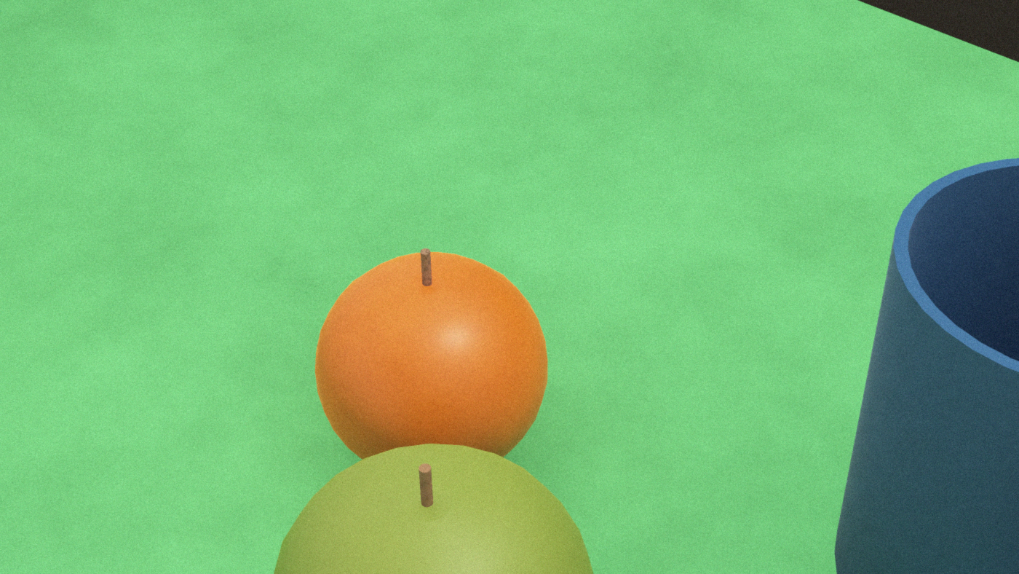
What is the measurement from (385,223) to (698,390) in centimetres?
12.4

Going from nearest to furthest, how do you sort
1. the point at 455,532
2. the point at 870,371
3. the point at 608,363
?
the point at 455,532, the point at 870,371, the point at 608,363

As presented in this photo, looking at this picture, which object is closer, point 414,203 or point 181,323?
point 181,323

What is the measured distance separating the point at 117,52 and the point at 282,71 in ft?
0.22

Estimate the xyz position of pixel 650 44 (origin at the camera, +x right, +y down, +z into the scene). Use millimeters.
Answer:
(55, -94, 577)

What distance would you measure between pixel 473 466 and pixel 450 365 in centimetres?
5.2

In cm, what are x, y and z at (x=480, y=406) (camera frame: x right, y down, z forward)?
(-0.7, 3.0, 36.7)

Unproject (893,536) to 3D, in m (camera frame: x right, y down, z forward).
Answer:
(0.087, 0.056, 0.337)

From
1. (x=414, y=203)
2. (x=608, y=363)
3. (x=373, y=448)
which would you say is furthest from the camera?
(x=414, y=203)

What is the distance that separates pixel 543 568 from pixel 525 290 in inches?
6.62

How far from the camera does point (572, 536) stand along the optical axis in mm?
317

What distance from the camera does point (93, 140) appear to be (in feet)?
1.73

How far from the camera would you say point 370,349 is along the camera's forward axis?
367 mm

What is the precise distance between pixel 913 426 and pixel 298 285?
0.21m

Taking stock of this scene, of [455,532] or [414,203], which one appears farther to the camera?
[414,203]

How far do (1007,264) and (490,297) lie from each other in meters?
0.13

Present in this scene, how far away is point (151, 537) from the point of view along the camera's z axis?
1.264ft

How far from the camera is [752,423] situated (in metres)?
0.42

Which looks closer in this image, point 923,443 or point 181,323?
point 923,443

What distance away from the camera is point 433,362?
14.31 inches

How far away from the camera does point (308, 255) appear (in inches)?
18.76

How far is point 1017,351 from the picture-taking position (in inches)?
14.80

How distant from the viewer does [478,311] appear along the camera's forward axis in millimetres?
371
